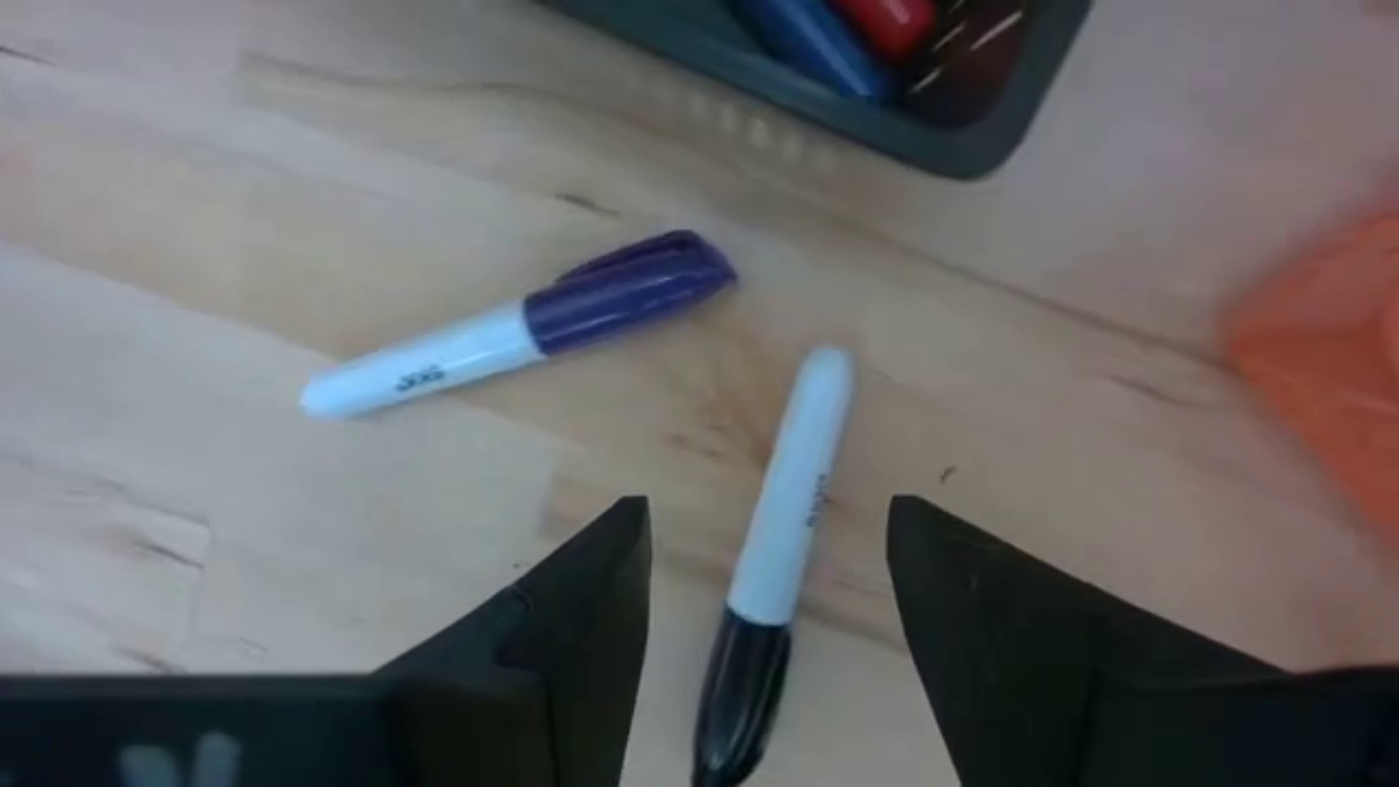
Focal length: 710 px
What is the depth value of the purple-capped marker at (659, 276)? 12.6 cm.
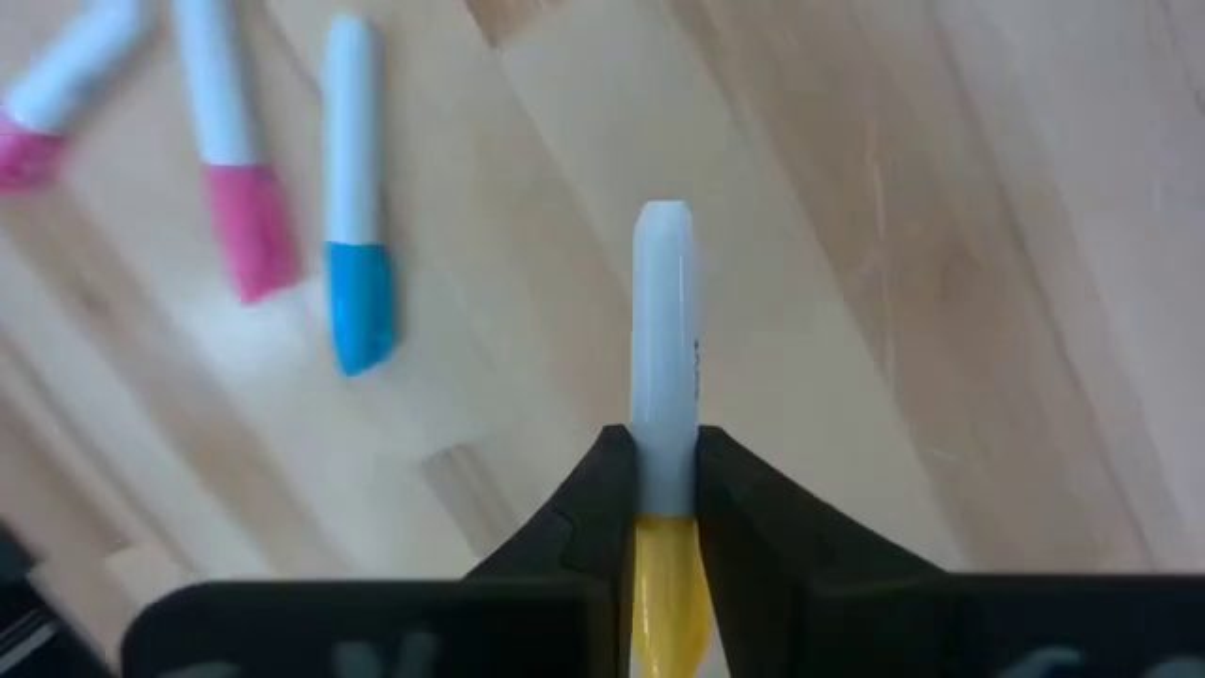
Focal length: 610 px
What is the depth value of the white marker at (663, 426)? 9.8 cm.
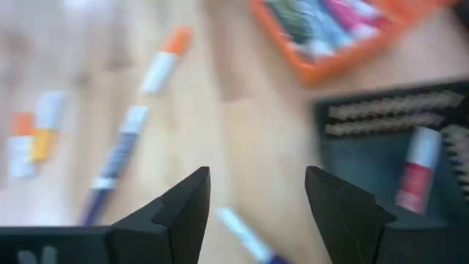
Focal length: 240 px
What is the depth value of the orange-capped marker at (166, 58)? 26.0 cm.
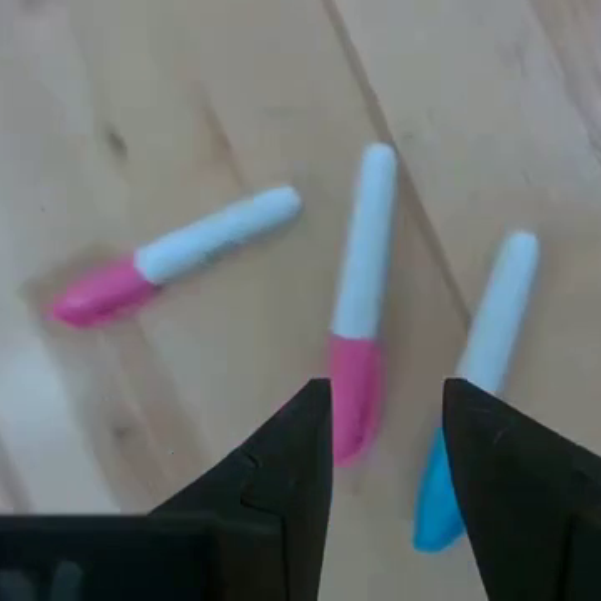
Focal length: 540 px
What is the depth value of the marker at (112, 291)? 16.1 cm.
